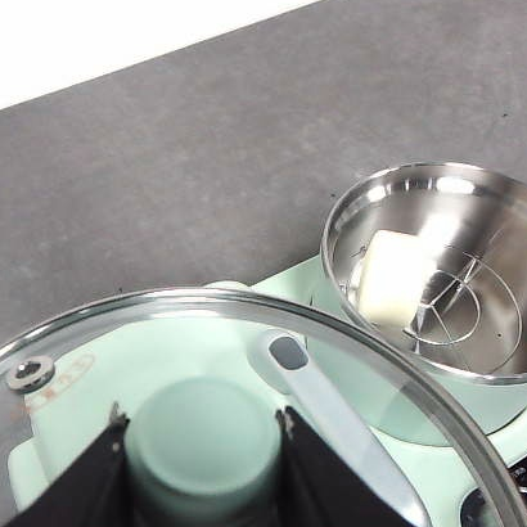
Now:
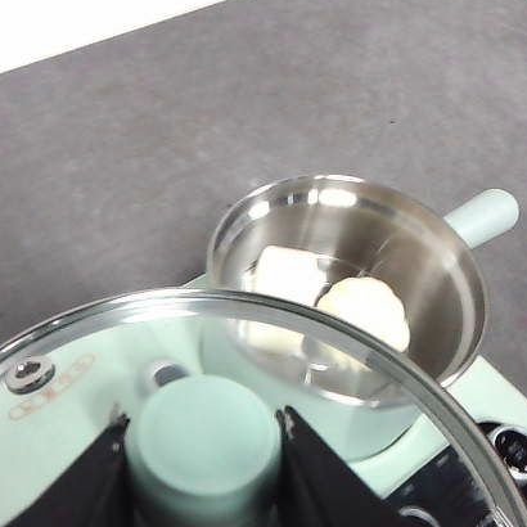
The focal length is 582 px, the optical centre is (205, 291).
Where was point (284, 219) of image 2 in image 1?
[397, 204]
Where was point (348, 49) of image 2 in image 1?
[460, 42]
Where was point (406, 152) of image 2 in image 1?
[520, 145]
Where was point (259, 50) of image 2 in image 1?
[367, 44]
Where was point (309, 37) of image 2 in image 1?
[418, 31]
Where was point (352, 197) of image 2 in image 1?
[468, 184]
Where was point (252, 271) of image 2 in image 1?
[363, 254]
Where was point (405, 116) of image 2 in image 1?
[519, 109]
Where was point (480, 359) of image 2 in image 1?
out of view
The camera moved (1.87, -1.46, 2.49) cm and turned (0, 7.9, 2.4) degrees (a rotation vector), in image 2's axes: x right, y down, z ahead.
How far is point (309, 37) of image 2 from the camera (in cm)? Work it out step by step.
Match in image 1: (418, 31)
Lens distortion: small
Without the rotation = (418, 31) rotated by (0, -7.9, -2.4) degrees = (320, 34)
Disparity in x = 320 − 309 = 11 px
Pixels from centre = 320 − 205 = 115 px
Depth = (focal length × move right − pixels from centre × move ahead) / disparity = (582 × 1.87 − 115 × 2.49) / 11 = (1088.34 − 286.35) / 11 = 801.99 / 11 = 72.9 cm
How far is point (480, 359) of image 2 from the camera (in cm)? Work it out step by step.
Match in image 1: out of view, so can't triangulate
Depth by eye ≈ 40.6 cm
